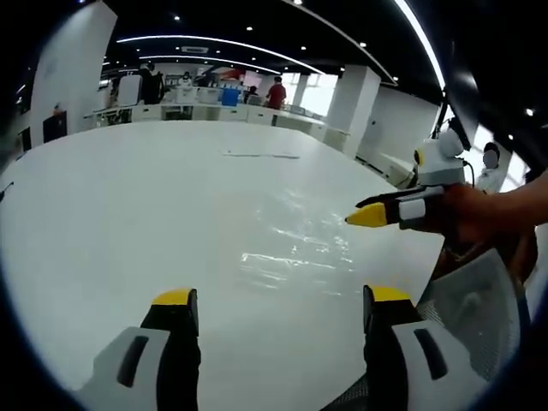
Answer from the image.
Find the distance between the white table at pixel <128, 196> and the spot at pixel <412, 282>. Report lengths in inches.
I get 22.6 inches.

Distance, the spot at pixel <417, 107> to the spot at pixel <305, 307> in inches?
Straight line: 210.0 inches.

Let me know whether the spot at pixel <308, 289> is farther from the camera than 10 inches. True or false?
False.

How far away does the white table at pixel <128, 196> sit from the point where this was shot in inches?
Depth: 10.3 inches.

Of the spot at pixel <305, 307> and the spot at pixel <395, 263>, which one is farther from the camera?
That's the spot at pixel <395, 263>.

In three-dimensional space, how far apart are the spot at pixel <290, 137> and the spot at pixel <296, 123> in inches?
I get 79.4 inches.

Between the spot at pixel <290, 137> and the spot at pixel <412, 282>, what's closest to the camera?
Closer: the spot at pixel <412, 282>

